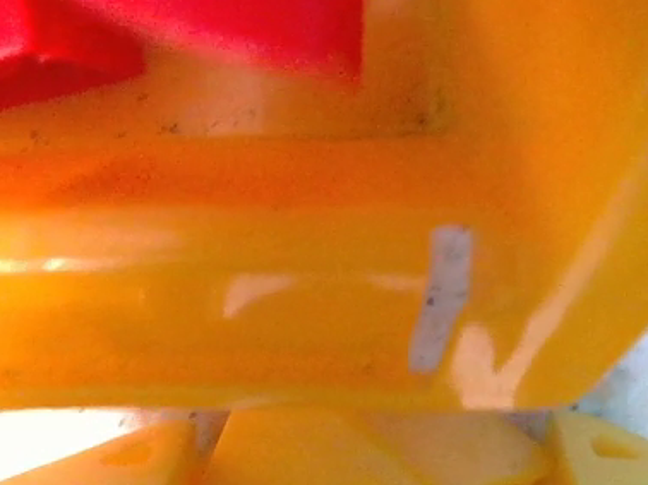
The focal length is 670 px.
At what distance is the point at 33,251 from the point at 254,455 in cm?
4.0

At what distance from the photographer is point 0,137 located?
8.9 cm

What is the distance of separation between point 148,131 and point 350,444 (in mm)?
47

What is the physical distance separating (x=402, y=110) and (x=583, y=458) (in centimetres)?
4.7

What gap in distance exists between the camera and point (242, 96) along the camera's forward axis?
8.6 centimetres

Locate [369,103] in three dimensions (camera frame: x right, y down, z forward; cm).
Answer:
(0.6, -1.8, 8.5)

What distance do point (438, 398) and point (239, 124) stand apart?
4.6cm

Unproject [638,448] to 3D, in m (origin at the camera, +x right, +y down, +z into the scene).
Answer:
(0.037, 0.024, 0.078)

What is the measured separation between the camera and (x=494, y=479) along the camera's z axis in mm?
76

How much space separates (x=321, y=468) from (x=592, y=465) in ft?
0.100

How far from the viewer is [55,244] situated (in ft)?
0.166

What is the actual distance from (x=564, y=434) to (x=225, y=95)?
0.060 m

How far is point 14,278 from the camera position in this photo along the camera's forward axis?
0.167ft

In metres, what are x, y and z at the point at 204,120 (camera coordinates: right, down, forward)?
(-0.015, -0.016, 0.087)

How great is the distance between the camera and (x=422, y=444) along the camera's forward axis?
77mm

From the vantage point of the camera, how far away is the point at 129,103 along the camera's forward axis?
3.46 inches

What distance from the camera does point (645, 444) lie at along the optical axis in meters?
0.079

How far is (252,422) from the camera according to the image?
81 millimetres
